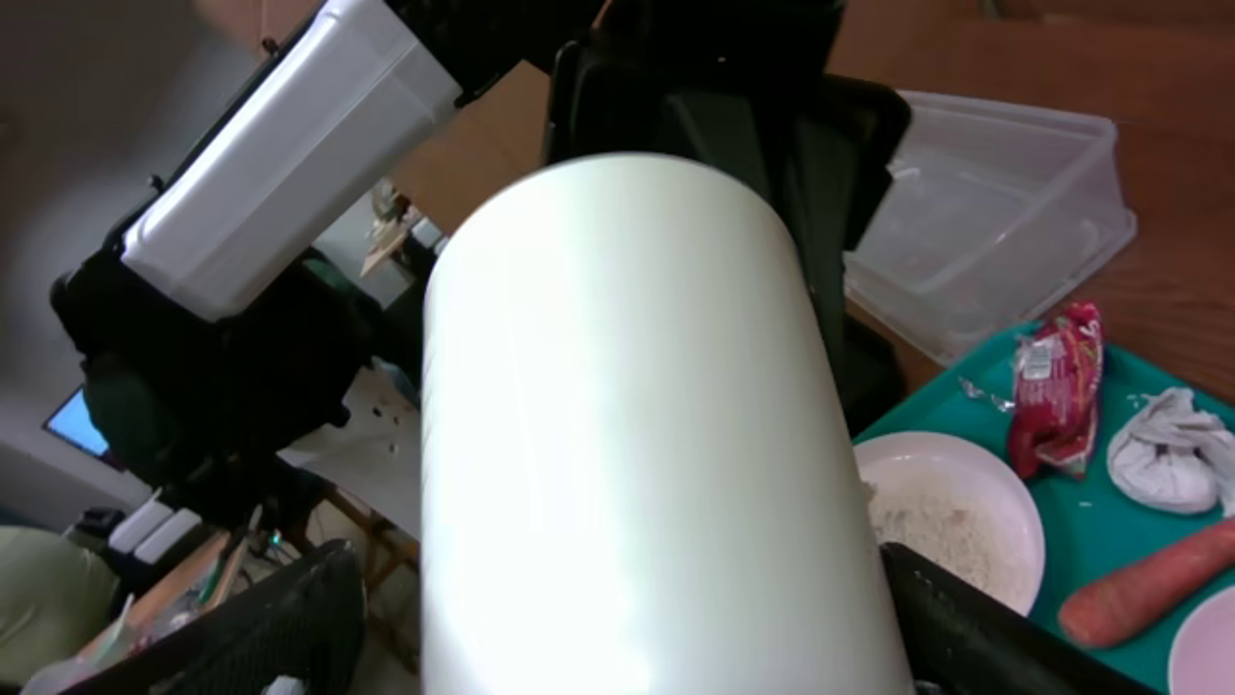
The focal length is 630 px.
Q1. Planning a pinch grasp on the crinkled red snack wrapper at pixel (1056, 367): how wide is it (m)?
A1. 0.055 meters

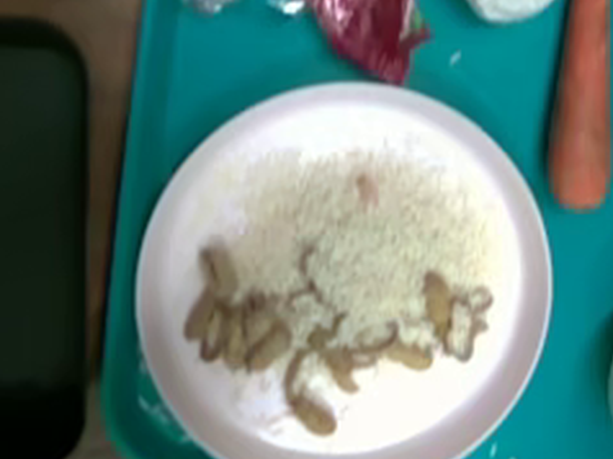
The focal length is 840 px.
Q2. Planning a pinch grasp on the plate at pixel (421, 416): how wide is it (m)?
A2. 0.186 meters

